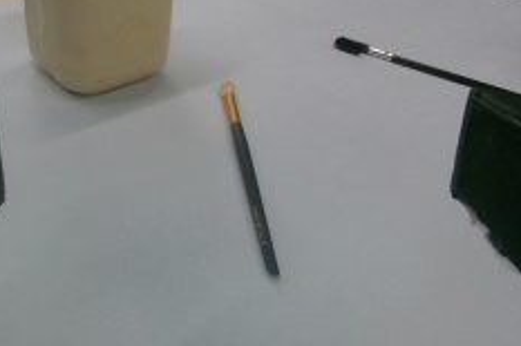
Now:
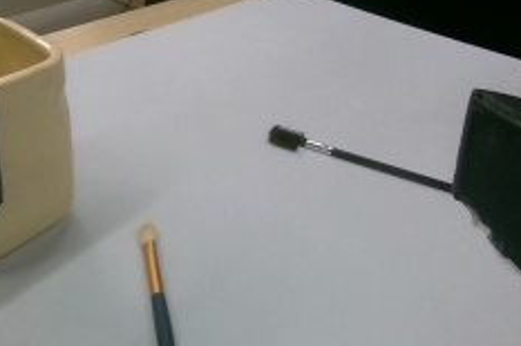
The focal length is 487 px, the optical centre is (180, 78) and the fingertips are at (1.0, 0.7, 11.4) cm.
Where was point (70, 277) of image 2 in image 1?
[162, 109]
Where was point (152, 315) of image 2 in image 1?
[231, 136]
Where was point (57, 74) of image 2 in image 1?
out of view
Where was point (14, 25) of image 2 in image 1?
out of view
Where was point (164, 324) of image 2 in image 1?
[241, 142]
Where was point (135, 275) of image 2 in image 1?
[216, 113]
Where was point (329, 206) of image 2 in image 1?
[386, 93]
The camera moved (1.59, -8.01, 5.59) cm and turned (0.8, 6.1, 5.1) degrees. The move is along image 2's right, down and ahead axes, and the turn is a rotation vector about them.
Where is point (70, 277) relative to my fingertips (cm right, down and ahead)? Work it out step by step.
Match in image 1: (162, 109)
Lens distortion: small
Without the rotation = (162, 109) rotated by (-0.8, -6.1, -5.1) degrees = (113, 120)
Parallax in y = 120 − 277 = -157 px
Pixels from centre = 120 − 78 = 42 px
Depth = (focal length × move down − pixels from centre × move ahead) ÷ parallax = (487 × (-8.01) − 42 × 5.59) ÷ (-157) = (-3900.87 − 234.78) ÷ (-157) = -4135.65 ÷ (-157) = 26.3 cm
Right of the camera = (x − centre x) × depth ÷ focal length = (70 − 180) × 26.3 ÷ 487 = -5.9 cm
Down from the camera = (y − centre y) × depth ÷ focal length = (277 − 78) × 26.3 ÷ 487 = 10.7 cm
Offset = (right, down, depth) − fingertips = (-5.9, 10.7, 26.3) − (1.0, 0.7, 11.4) = (-6.9, 10.0, 14.9) cm
Between the fingers? no
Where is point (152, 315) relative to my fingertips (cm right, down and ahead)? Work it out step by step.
Match in image 1: (231, 136)
Lens distortion: small
Without the rotation = (231, 136) rotated by (-0.8, -6.1, -5.1) degrees = (184, 140)
Parallax in y = 140 − 315 = -175 px
Pixels from centre = 140 − 78 = 62 px
Depth = (focal length × move down − pixels from centre × move ahead) ÷ parallax = (487 × (-8.01) − 62 × 5.59) ÷ (-175) = (-3900.87 − 346.58) ÷ (-175) = -4247.45 ÷ (-175) = 24.3 cm
Right of the camera ≈ -1.4 cm
Down from the camera ≈ 12.0 cm
Offset = (right, down, depth) − fingertips = (-1.4, 12.0, 24.3) − (1.0, 0.7, 11.4) = (-2.4, 11.3, 12.9) cm
Between the fingers? no
